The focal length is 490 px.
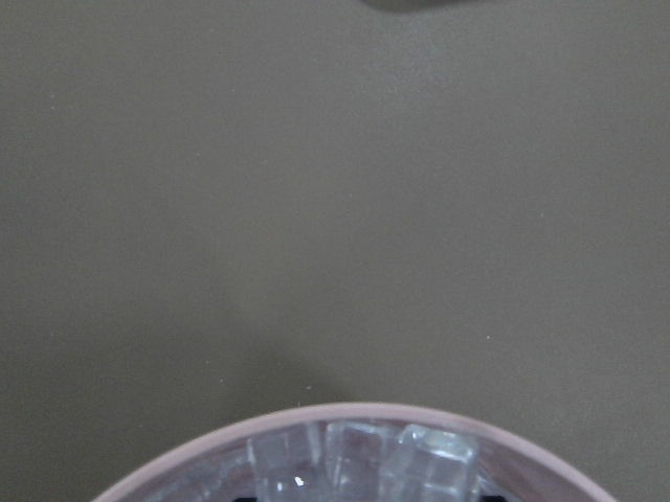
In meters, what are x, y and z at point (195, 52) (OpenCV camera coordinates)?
(-0.068, -0.097, 0.235)

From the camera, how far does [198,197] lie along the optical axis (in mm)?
224

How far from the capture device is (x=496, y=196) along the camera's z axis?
0.239 m

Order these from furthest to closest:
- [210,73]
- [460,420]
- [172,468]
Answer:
[210,73] → [460,420] → [172,468]

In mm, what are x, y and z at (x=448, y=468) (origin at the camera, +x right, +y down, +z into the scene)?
(45, 86, 195)

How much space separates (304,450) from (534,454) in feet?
0.355

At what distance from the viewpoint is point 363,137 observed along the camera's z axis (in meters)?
0.237

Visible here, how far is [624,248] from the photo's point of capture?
9.51 inches

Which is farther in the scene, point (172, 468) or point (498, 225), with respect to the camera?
point (498, 225)

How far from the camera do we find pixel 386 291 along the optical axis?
22.6cm

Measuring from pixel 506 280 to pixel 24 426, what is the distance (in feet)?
0.726

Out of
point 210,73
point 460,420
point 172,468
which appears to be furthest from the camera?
point 210,73

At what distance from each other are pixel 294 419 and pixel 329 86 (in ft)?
0.511

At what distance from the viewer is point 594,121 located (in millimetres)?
251

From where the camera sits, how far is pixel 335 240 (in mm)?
228

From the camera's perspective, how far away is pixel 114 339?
0.211 meters

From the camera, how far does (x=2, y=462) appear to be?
0.198m

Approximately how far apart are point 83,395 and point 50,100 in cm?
13.4

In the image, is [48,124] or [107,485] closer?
[107,485]

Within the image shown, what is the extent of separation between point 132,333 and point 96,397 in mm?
30

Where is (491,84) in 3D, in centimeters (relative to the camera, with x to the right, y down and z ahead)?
(8.0, -8.7, 24.8)

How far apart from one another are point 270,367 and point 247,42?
0.157 m
